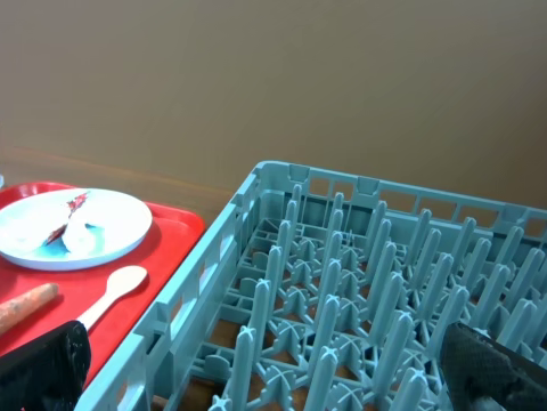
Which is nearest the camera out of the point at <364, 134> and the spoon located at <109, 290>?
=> spoon located at <109, 290>
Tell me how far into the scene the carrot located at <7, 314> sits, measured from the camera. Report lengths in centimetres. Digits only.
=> 30.4
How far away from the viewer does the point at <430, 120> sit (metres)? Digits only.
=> 0.541
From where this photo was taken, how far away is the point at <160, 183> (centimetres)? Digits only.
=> 64.1
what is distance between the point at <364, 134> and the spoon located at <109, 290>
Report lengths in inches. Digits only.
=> 16.2
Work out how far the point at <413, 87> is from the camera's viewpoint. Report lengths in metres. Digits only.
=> 0.529
